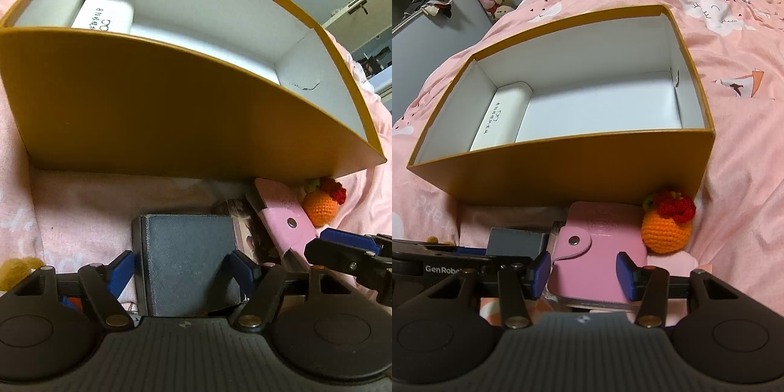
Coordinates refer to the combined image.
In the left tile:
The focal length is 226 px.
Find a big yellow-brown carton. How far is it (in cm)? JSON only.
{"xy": [153, 115], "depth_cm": 9.0}
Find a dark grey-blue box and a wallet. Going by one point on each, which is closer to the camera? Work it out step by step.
Dark grey-blue box: at (183, 256), depth ≈ 13.0 cm
Wallet: at (285, 218), depth ≈ 17.2 cm
Depths: 13.0 < 17.2
Closer to the camera: dark grey-blue box
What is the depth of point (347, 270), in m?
0.114
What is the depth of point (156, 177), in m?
0.166
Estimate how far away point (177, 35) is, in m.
0.216
